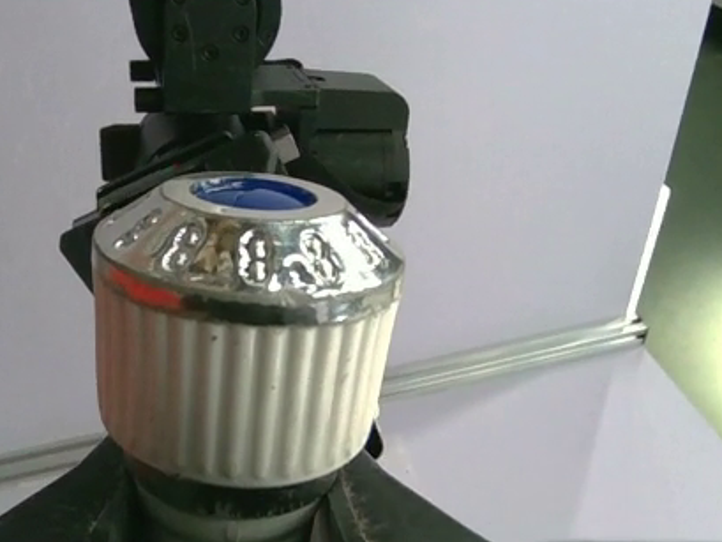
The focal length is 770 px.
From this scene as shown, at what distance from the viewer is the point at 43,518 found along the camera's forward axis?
3.18 inches

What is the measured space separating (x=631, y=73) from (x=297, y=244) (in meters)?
0.79

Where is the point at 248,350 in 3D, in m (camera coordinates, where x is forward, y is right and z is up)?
(0.083, -0.013, -0.009)

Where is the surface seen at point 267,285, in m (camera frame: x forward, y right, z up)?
(0.083, -0.010, -0.002)

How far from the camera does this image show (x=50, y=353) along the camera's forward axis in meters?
0.79

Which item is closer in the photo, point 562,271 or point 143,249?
point 143,249

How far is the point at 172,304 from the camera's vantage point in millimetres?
82

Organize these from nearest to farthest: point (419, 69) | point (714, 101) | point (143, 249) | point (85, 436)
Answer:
point (143, 249) < point (419, 69) < point (85, 436) < point (714, 101)

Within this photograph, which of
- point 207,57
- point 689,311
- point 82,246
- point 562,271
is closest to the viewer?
point 82,246

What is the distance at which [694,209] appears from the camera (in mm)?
1850

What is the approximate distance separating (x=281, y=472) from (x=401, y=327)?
82.5cm

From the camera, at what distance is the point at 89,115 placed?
665 millimetres

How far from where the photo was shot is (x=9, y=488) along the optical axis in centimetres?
84.1

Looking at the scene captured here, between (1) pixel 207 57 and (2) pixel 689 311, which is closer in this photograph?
(1) pixel 207 57

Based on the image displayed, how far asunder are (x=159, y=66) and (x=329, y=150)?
84 millimetres

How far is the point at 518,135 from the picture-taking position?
811mm

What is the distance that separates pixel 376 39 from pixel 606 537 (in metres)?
0.54

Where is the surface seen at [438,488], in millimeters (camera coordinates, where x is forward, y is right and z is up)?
(842, 83, -238)

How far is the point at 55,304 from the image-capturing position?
0.76m

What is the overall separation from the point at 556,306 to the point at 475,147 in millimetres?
263

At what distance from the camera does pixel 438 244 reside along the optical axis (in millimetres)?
860

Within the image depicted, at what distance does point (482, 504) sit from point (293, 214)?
0.79 metres
